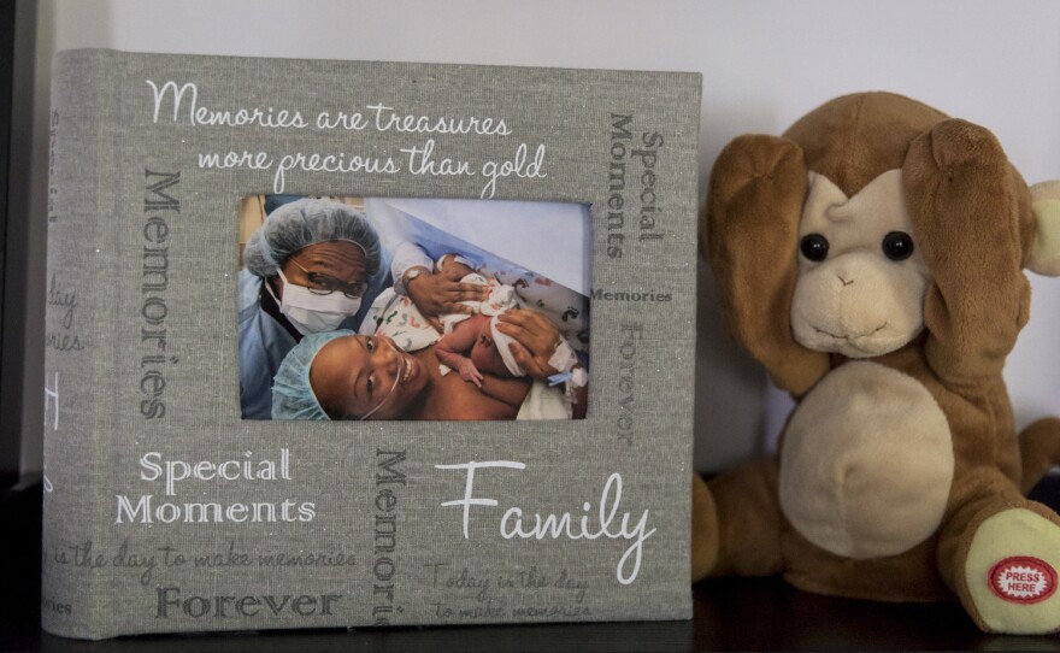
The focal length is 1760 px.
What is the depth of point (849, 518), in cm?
74.4
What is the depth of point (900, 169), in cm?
74.0
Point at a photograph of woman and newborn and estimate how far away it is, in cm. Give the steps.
Position in the image: (412, 309)
Opposite edges: (241, 306), (588, 311)
Size in the image = √((588 - 241)² + (311 - 306)²) = 347 px
Real size ≈ 13.8 cm
Distance from the camera = focal length · real size / size in the image = 1760 · 13.8 / 347 = 70.0 cm
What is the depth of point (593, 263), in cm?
70.2
